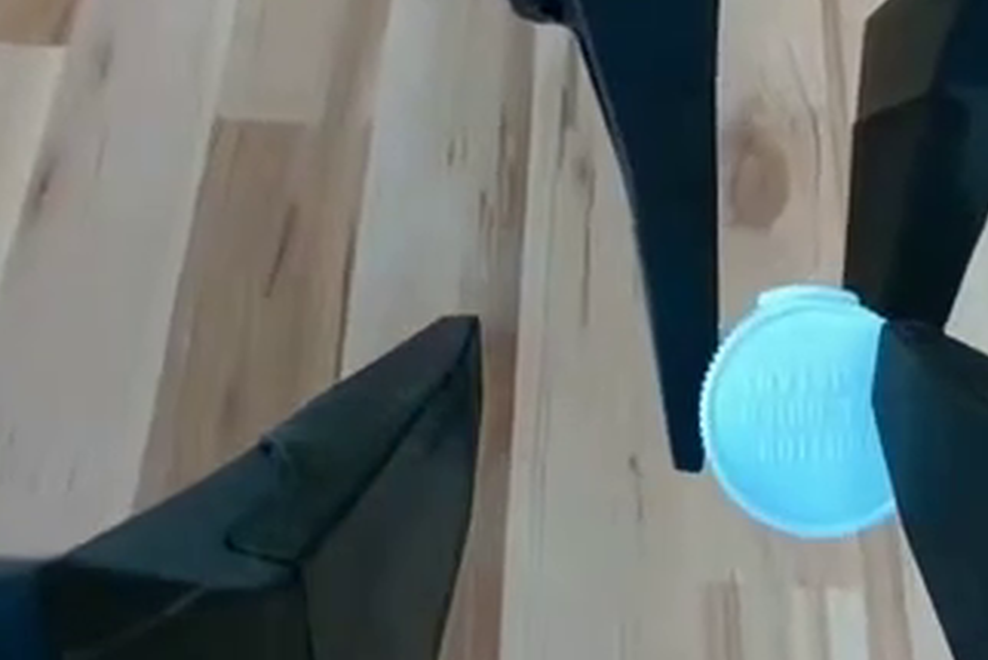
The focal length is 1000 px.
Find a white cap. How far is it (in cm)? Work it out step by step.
Position in the image: (790, 385)
Opposite edges: (785, 290), (802, 535)
Span in the image = √((802 - 785)² + (535 - 290)²) = 246 px
Actual span ≈ 3.0 cm
Distance from the camera = focal length × actual span / span in the image = 1000 × 3.0 / 246 = 12.2 cm
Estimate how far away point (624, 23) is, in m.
0.13
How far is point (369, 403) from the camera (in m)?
0.08
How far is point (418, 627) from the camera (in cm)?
8.2
